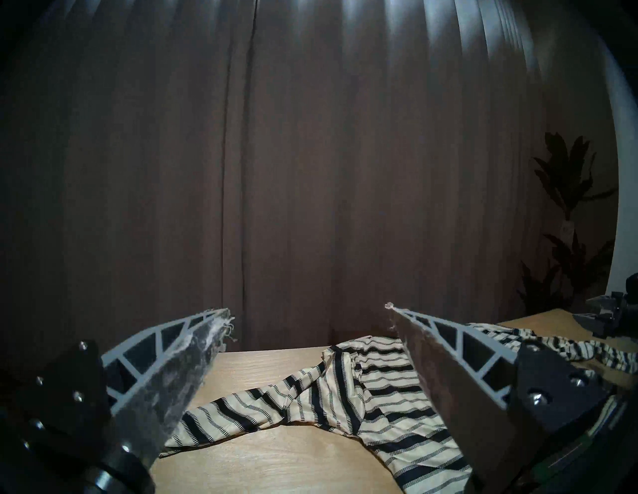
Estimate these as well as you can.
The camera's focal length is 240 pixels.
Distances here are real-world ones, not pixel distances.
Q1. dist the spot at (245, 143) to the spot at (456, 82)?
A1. 44 inches

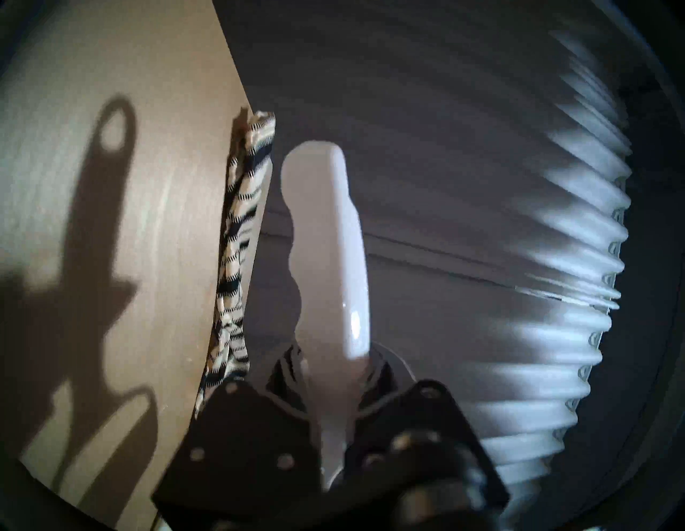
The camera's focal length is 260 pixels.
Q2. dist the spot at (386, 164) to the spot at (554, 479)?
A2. 96 inches

